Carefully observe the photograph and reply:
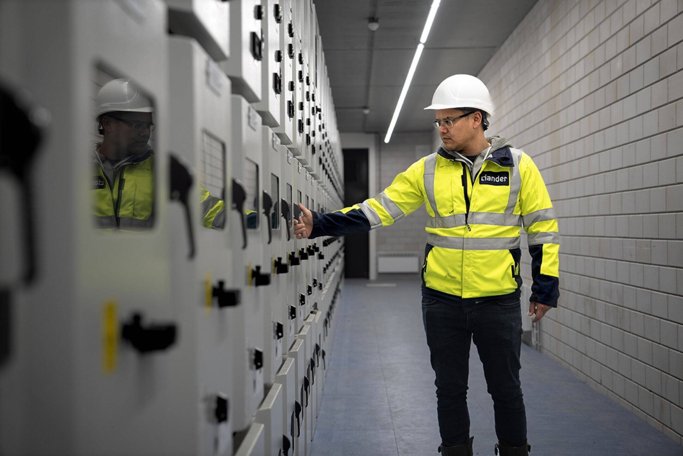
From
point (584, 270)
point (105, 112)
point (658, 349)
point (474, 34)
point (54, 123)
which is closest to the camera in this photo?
point (54, 123)

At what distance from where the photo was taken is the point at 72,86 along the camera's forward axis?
557 millimetres

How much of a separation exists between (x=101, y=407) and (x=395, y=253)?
11524mm

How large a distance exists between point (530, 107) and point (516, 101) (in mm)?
472

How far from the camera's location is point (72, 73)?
56 cm

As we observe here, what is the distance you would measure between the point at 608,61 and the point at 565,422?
7.57 feet

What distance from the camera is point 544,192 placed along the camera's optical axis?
222 cm

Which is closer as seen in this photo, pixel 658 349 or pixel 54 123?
pixel 54 123

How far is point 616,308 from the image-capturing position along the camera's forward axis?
3.45m

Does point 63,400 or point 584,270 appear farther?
point 584,270

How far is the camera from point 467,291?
2125 mm

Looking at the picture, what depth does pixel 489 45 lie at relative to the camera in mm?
6129

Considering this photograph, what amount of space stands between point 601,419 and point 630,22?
237 centimetres

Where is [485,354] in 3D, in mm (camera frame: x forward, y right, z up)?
(2184, 590, -519)

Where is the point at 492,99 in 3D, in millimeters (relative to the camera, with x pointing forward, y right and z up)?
(6578, 1869, 1583)

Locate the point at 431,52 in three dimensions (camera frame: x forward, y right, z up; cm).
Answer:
(648, 110, 213)

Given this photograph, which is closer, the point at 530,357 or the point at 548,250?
the point at 548,250

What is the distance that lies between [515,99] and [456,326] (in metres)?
4.05

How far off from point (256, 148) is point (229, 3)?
37 centimetres

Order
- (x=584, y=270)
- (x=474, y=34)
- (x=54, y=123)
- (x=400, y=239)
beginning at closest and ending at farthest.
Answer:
(x=54, y=123) < (x=584, y=270) < (x=474, y=34) < (x=400, y=239)

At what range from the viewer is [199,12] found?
954mm

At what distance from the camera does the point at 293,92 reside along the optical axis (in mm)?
2355

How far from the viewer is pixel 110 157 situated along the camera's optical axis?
2.11 meters
